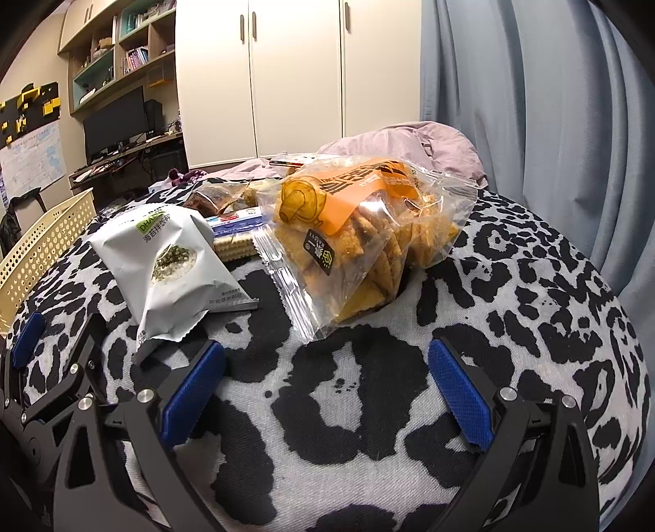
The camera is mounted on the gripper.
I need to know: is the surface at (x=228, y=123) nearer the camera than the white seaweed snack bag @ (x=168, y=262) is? no
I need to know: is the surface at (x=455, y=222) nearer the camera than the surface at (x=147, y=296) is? no
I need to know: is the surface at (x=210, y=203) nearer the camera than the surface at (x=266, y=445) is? no
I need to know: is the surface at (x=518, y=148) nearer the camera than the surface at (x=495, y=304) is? no
